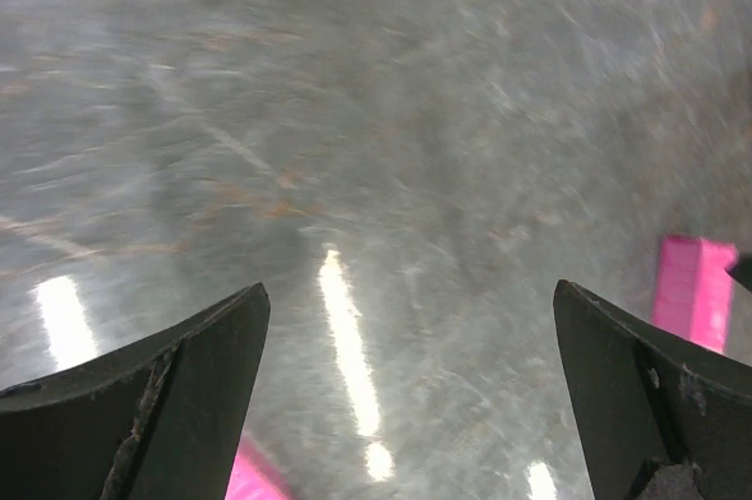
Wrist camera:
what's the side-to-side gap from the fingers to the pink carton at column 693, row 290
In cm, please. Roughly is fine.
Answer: right 19 cm
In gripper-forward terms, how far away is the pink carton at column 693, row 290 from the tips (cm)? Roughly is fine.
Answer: 10 cm
